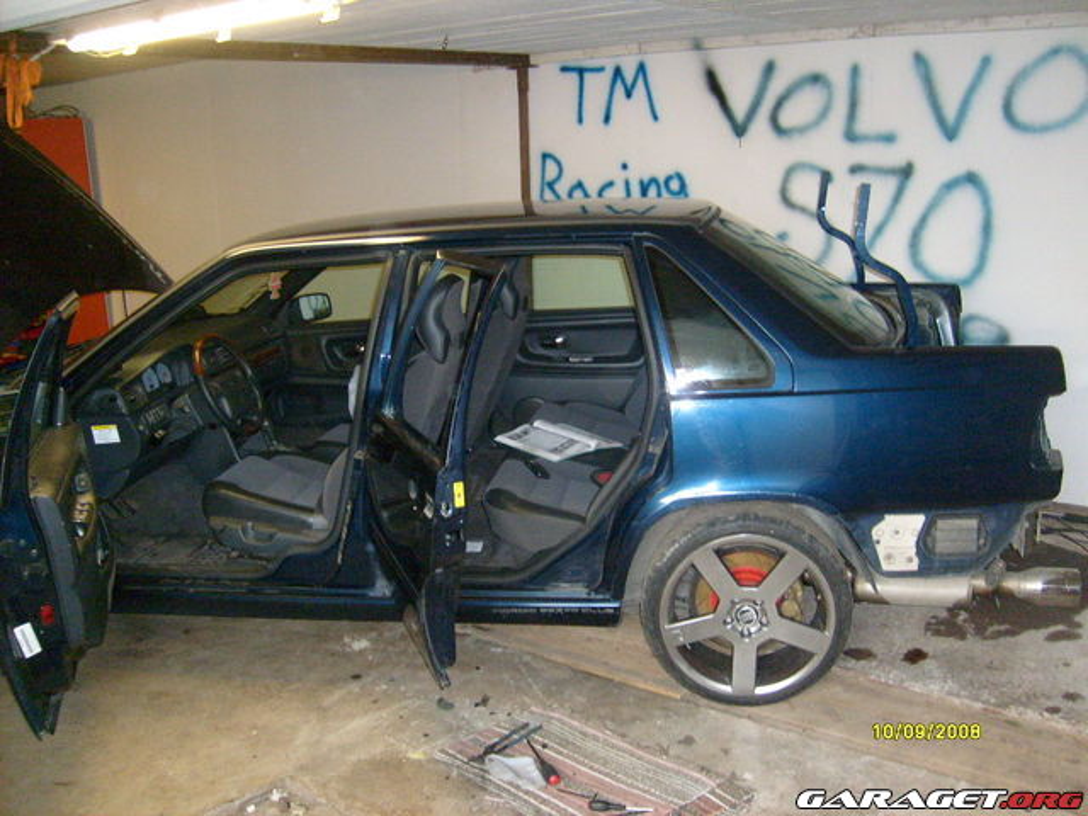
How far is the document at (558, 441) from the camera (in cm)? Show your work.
Opposite edges: (494, 438), (623, 447)
Real span ≈ 46.0 cm
Span in pixels = √((623 - 494)² + (447 - 438)²) = 129 px
Focal length ≈ 1100 px
Distance from the camera = focal length × real span / span in pixels = 1100 × 46.0 / 129 = 392.2 cm
